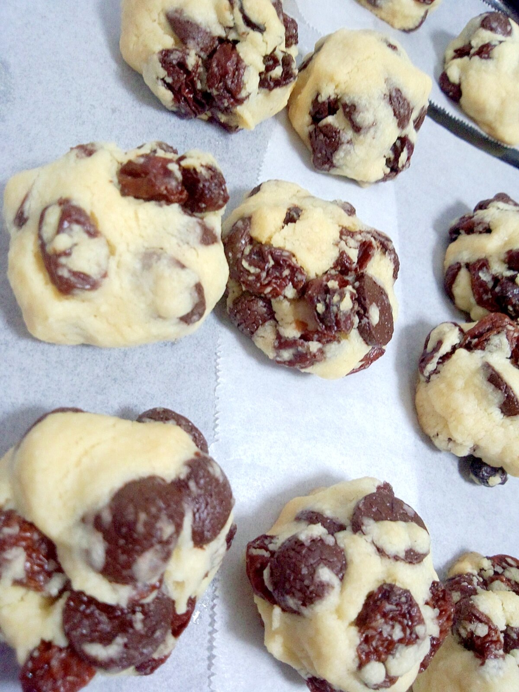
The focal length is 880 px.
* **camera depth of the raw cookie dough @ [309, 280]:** 7.2 inches
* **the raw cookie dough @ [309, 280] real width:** 1.4 inches
